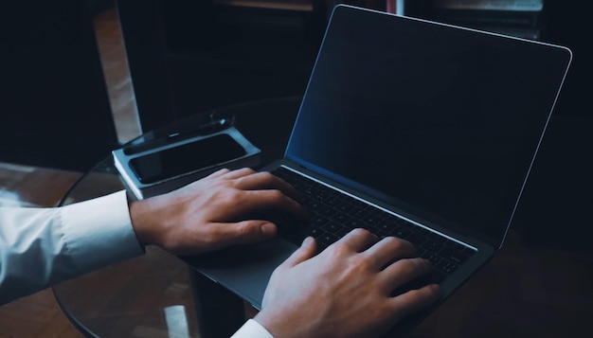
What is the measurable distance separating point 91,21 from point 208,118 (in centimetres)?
81

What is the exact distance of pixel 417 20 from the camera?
2.50 ft

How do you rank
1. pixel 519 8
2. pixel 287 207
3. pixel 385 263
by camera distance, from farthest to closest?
pixel 519 8
pixel 287 207
pixel 385 263

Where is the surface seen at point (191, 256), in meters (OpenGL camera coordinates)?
(-0.12, -0.10, -0.70)

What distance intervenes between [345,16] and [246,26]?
879 mm

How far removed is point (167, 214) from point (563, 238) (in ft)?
3.20

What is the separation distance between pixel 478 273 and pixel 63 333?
1060mm

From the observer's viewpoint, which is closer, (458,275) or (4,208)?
(458,275)

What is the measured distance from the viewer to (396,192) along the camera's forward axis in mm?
761

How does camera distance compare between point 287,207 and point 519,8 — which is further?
point 519,8

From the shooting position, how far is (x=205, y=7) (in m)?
1.63

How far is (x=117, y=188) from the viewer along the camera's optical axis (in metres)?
0.95

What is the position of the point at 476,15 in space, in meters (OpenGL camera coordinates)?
(0.41, 0.34, -1.35)

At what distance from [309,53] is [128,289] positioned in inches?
36.2

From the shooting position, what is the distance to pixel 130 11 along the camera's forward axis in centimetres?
165

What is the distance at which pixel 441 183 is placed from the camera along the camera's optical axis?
2.37 feet

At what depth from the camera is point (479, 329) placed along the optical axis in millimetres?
744

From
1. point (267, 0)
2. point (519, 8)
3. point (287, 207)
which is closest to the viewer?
point (287, 207)

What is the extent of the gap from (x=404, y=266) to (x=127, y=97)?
199 centimetres

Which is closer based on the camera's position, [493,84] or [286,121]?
[493,84]

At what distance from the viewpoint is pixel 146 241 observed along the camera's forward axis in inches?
29.2

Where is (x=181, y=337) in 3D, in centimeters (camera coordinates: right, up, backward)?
(-14, -21, -75)

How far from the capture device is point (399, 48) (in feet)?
2.56
